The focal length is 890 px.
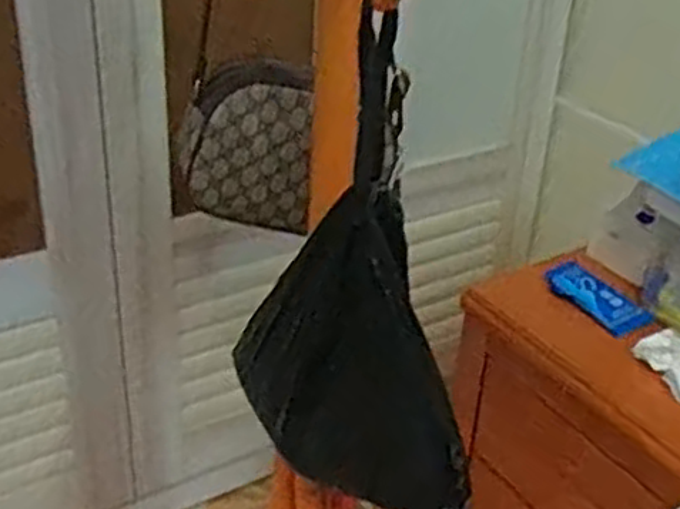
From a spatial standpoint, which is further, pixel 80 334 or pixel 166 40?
pixel 80 334

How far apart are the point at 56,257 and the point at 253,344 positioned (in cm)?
37.3

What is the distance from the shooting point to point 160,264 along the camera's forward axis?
119.0cm

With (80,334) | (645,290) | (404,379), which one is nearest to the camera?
(404,379)

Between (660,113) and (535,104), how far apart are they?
230mm

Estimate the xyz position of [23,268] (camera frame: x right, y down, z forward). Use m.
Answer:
(-0.386, 0.017, 1.095)

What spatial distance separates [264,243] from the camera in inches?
49.59

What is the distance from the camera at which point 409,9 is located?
117.4 centimetres

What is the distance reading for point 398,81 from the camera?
2.769ft

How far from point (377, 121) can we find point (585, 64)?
2.704ft

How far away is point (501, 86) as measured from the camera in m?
1.35

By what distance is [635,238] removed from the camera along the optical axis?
1.11 meters

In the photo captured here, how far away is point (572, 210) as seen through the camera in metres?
1.51

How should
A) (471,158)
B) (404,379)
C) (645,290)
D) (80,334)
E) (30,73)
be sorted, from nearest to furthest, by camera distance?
1. (404,379)
2. (30,73)
3. (645,290)
4. (80,334)
5. (471,158)

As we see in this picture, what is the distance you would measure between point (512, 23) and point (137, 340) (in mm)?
705

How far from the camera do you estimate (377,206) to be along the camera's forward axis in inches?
28.00

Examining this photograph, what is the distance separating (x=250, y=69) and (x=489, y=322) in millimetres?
458

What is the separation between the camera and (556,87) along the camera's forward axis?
1.40 m

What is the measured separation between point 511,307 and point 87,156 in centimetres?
53.3

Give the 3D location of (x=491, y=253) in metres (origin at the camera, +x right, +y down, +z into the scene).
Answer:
(0.254, -0.003, 1.503)

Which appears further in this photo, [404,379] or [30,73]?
[30,73]

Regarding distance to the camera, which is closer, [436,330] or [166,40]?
[166,40]

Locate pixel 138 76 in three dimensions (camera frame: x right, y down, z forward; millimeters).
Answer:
(-230, -204, 1019)
